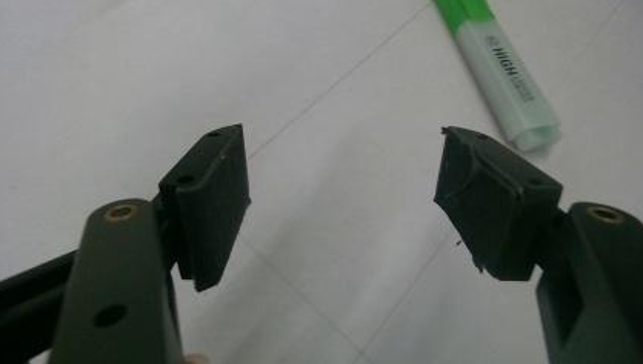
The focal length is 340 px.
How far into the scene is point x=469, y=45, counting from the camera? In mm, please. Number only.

188

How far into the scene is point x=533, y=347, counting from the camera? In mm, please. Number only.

135

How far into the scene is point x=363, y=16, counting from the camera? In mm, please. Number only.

205

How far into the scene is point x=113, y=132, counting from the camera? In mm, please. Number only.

163

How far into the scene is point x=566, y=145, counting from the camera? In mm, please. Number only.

175

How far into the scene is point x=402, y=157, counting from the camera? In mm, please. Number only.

165

